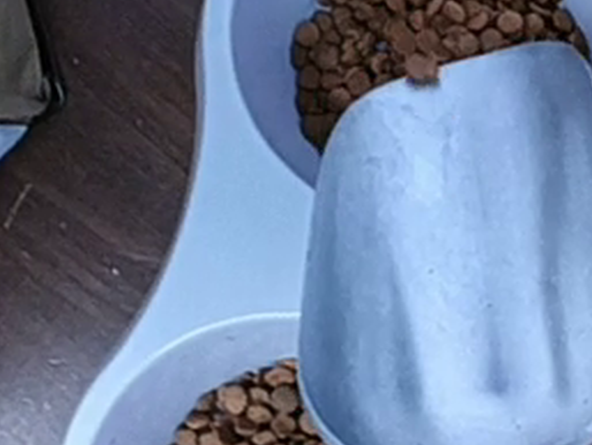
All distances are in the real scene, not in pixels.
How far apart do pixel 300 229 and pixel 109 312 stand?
9.3cm

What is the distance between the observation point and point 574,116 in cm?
13.6

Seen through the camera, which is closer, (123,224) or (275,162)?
(275,162)

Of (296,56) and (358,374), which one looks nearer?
(358,374)

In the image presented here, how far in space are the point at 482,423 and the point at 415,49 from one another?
0.544 feet

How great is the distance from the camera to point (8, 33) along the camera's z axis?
0.816ft

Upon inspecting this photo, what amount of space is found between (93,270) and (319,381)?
16.7 centimetres

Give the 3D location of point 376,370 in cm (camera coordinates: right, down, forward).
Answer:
(1.2, 2.2, 11.5)

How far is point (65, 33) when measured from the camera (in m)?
0.282

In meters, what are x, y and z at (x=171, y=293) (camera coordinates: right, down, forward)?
(-0.034, 0.020, 0.211)

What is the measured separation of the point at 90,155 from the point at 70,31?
0.049 metres

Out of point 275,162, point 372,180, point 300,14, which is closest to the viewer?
point 372,180

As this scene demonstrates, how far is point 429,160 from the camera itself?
0.138 m

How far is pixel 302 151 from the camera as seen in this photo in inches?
9.38

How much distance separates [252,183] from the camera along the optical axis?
8.35 inches

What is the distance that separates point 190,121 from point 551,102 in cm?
15.6

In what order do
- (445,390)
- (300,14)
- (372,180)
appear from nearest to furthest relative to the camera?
1. (445,390)
2. (372,180)
3. (300,14)

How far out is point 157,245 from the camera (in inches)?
10.50

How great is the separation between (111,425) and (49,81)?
0.416 feet

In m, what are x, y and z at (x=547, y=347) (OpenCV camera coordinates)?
(0.035, 0.018, 0.107)

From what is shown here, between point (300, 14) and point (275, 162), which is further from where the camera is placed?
point (300, 14)

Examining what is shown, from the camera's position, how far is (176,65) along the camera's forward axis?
27.4 centimetres

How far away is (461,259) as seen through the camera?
123 mm
